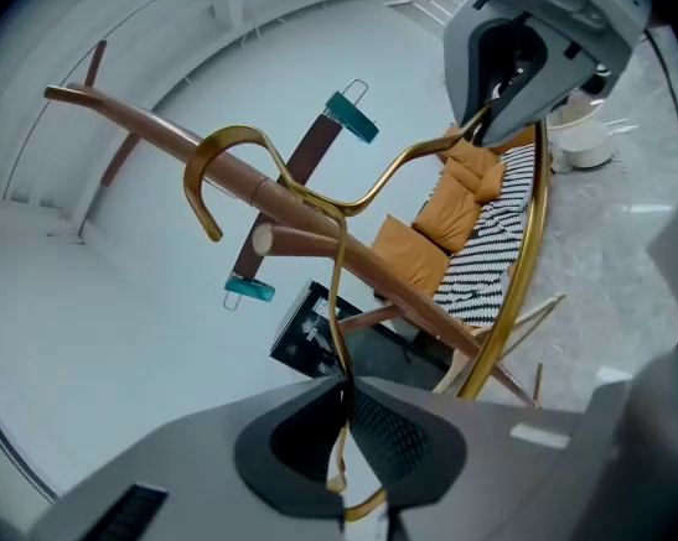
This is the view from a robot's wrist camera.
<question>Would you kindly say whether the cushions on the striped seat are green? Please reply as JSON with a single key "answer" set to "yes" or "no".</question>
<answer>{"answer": "no"}</answer>
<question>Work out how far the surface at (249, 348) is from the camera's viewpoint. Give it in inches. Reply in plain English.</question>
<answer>Maybe 41.5 in.</answer>
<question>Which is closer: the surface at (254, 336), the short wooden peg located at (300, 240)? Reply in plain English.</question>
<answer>That's the short wooden peg located at (300, 240).</answer>
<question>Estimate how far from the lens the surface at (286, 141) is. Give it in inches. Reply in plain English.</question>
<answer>It's about 41.7 in away.</answer>
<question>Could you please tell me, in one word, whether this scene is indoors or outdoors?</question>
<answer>Indoors</answer>
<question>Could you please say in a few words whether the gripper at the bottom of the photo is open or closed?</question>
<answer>Closed on a gold hanger</answer>
